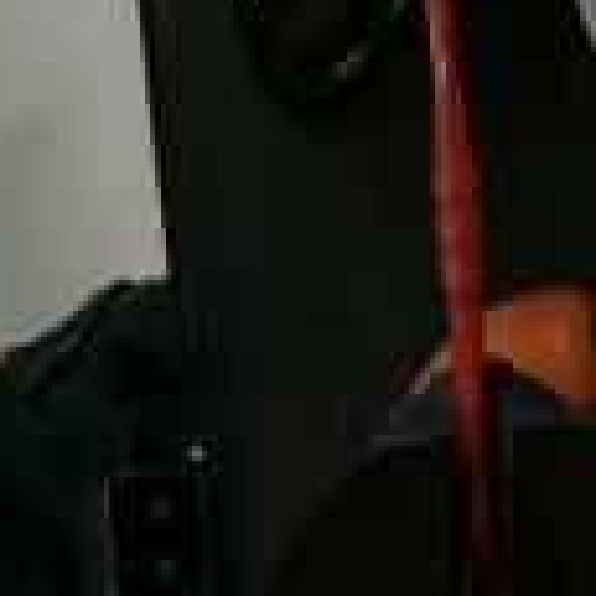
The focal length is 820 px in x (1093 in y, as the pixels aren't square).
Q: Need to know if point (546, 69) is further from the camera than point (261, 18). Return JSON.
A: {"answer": false}
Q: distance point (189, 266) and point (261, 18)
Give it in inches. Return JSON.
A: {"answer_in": 3.6}
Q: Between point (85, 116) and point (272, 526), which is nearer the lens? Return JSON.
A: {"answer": "point (272, 526)"}
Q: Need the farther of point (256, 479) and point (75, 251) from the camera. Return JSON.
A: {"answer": "point (75, 251)"}
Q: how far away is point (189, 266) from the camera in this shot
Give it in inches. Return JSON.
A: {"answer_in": 15.0}
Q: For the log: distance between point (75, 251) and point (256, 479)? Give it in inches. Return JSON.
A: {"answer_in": 58.8}
